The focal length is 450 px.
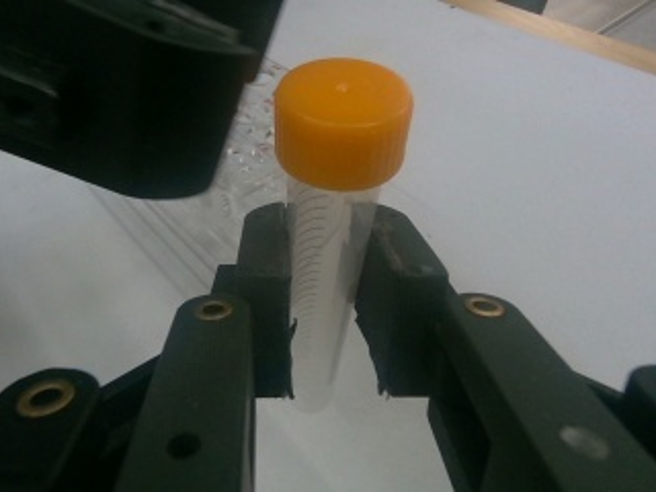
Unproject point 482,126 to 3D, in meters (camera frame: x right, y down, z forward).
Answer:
(0.110, -0.086, 0.328)

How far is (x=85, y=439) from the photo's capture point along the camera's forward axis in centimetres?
5.0

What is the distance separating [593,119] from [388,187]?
0.580 ft

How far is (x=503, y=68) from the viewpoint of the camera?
38.4 centimetres

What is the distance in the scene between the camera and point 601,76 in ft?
1.25

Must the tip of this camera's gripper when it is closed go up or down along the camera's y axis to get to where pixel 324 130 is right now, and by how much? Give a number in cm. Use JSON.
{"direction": "up", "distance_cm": 2.0}

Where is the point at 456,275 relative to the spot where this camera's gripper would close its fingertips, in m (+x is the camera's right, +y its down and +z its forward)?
(0.067, 0.009, 0.125)

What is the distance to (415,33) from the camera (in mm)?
419

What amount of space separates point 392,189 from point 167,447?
24.5 cm

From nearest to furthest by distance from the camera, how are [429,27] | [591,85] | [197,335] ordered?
[197,335] < [591,85] < [429,27]

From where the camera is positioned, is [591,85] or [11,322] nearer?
[11,322]

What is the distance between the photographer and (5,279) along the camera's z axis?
21.4cm

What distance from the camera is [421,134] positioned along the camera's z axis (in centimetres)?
31.7

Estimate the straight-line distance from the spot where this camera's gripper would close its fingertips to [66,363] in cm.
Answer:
14.6

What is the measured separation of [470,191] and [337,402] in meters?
0.16

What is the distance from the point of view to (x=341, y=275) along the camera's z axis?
0.08 metres

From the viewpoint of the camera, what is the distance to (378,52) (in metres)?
0.39

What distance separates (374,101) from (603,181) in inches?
11.46

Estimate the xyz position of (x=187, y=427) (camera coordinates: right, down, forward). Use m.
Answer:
(-0.016, 0.020, 0.049)

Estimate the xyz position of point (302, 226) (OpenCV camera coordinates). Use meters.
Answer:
(-0.004, -0.003, 0.069)

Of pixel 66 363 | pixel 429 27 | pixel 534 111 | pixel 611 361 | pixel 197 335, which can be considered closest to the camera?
pixel 197 335

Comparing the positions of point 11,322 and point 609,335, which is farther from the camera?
point 609,335

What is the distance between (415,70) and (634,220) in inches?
7.72

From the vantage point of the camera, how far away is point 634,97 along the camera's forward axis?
1.189 feet

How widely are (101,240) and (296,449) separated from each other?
0.15m

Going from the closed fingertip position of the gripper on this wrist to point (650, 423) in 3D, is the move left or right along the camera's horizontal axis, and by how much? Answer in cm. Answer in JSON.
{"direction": "right", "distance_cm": 4.2}

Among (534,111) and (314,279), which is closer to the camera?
(314,279)
